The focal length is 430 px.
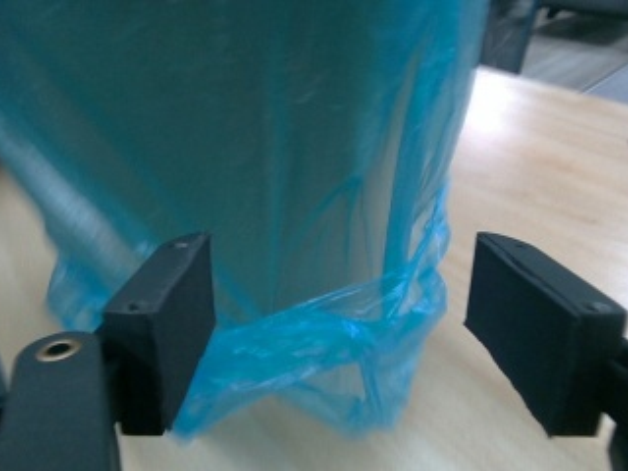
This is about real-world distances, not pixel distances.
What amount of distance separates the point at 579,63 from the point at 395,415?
304.7 cm

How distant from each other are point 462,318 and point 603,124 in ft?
1.073

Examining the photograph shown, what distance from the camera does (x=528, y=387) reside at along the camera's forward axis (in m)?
0.082

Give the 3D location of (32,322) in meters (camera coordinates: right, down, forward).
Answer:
(-0.165, 0.051, 0.245)

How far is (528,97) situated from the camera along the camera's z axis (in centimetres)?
49.5

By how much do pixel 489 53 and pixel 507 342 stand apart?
1.913 metres

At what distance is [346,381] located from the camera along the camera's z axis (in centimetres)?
21.0

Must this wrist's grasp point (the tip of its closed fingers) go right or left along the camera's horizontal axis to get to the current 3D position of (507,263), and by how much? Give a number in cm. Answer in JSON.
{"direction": "right", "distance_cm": 3.3}

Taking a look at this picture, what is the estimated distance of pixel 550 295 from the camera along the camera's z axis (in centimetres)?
7.5

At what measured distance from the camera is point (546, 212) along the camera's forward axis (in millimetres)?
320

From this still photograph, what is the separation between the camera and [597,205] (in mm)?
328

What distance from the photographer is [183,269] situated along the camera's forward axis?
0.084m

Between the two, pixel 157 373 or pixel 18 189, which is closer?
pixel 157 373

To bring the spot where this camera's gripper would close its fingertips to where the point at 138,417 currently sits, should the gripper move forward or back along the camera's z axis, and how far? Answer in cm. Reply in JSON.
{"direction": "back", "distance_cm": 4.0}

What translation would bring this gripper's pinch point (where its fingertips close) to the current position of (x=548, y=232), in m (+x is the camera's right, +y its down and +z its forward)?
(0.159, -0.009, 0.190)

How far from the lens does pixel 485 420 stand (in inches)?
7.79

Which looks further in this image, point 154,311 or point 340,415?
point 340,415

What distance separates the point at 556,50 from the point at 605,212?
10.051 ft

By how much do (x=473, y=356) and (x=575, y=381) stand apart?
16.3cm

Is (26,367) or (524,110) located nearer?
(26,367)

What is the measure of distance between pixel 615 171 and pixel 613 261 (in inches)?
5.03

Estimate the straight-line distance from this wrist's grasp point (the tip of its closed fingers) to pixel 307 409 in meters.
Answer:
0.119

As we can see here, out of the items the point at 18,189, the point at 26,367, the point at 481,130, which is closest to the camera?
the point at 26,367

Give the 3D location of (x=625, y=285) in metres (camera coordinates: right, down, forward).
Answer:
(0.191, 0.031, 0.262)

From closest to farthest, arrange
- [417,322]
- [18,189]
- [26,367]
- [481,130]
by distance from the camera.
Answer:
[26,367] < [417,322] < [18,189] < [481,130]

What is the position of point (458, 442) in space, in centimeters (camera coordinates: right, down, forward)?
(6.4, 9.3, 19.1)

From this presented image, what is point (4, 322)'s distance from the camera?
0.245 metres
